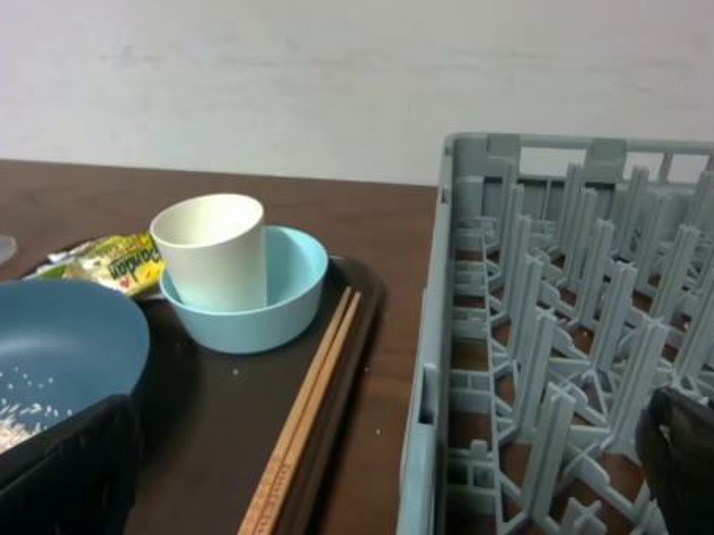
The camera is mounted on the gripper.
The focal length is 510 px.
Would the gripper still be short of the snack wrapper at pixel (x=115, y=261) after advancing 0.2 m in the direction it points? (Y/N)
Y.

How far is the bowl at pixel (x=258, y=330) from the end of the gripper fingers?
0.259 m.

How far do the fingertips need to slide left or right to match up with the snack wrapper at pixel (x=115, y=261)?
Left: 0.207 m.

